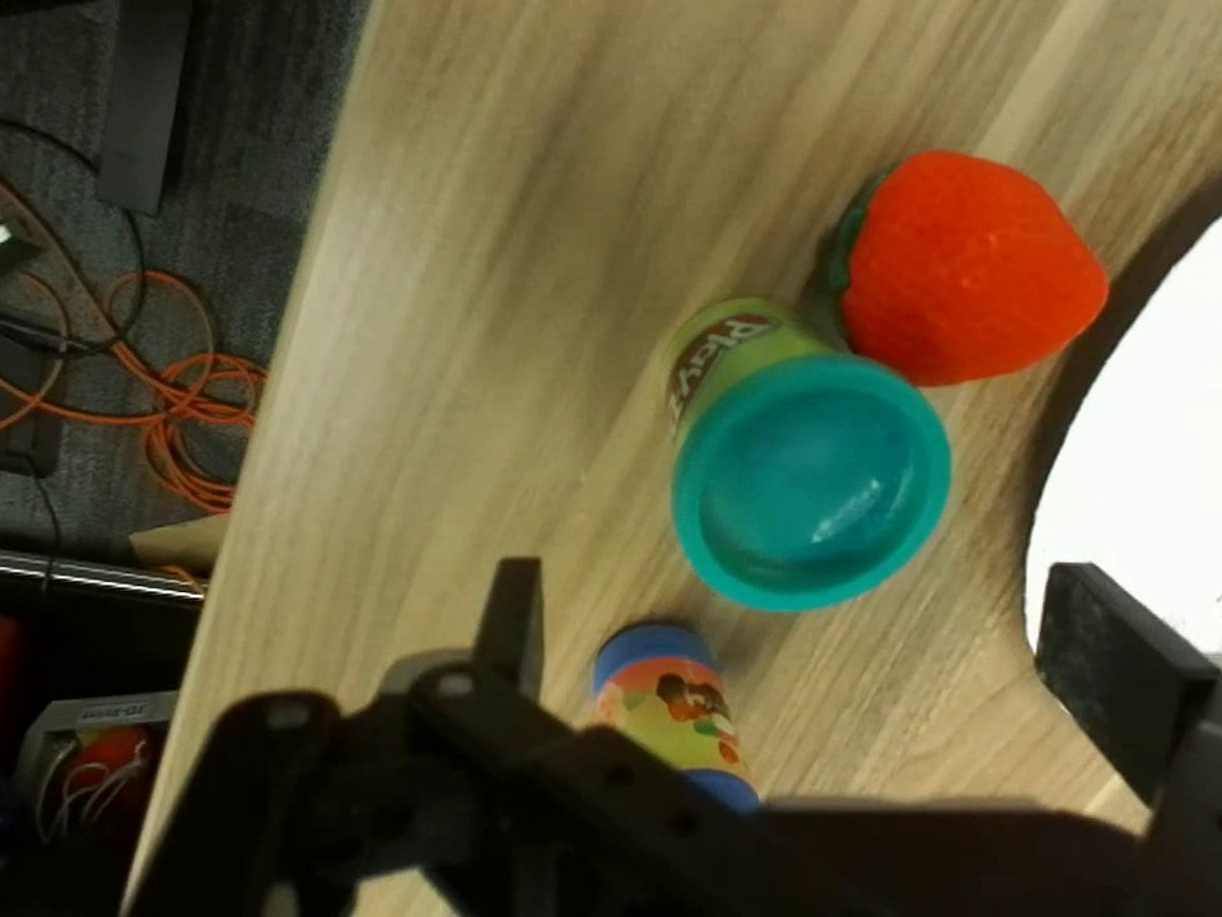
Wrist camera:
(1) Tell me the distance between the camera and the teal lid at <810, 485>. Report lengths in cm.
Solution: 17.2
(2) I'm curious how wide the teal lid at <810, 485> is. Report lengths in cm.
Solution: 5.0
